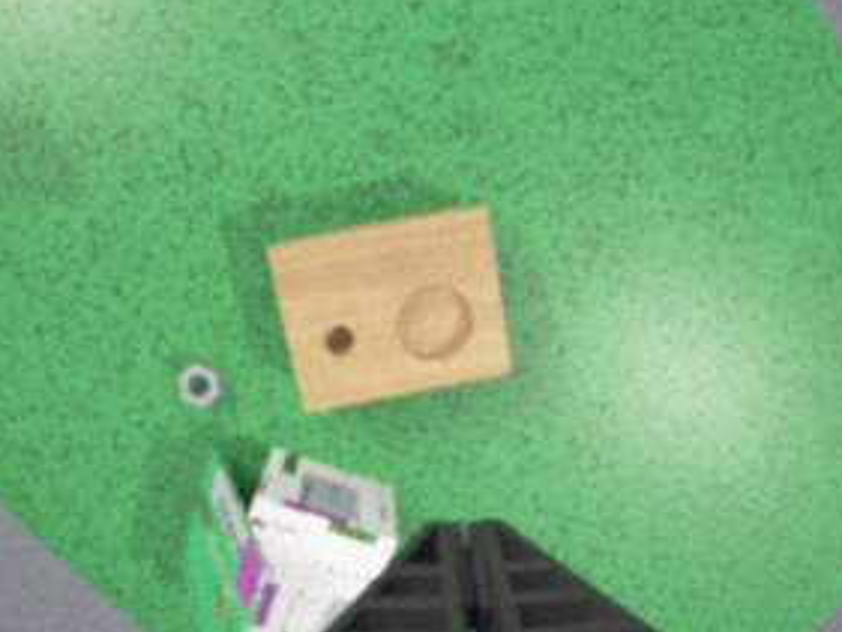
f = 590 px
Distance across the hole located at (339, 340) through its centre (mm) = 14
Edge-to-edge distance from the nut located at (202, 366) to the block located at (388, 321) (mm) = 45
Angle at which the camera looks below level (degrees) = 78
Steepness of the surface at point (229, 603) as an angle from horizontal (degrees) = 64
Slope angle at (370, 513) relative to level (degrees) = 90
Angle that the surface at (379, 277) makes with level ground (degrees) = 0
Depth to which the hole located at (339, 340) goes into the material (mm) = 13
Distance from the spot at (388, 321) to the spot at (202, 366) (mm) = 99
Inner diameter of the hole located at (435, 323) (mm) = 33
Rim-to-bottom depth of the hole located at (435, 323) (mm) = 7
